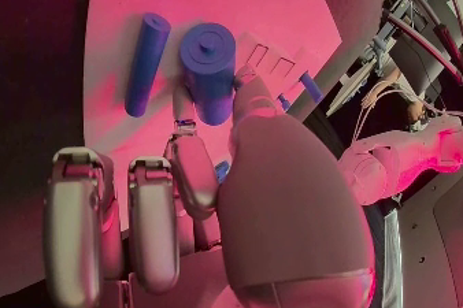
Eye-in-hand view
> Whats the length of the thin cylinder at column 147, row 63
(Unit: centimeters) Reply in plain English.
The estimate for the length of the thin cylinder at column 147, row 63 is 5.0 cm.
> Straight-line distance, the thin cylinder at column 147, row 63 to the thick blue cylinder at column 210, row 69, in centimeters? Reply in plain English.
In the real scene, the thin cylinder at column 147, row 63 and the thick blue cylinder at column 210, row 69 are separated by 3.6 cm, point to point.
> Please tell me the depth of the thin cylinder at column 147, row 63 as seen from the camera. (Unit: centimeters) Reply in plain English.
The depth at the thin cylinder at column 147, row 63 is 8.5 cm.
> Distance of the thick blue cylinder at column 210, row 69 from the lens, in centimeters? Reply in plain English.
The thick blue cylinder at column 210, row 69 sits 10.3 cm from the camera.
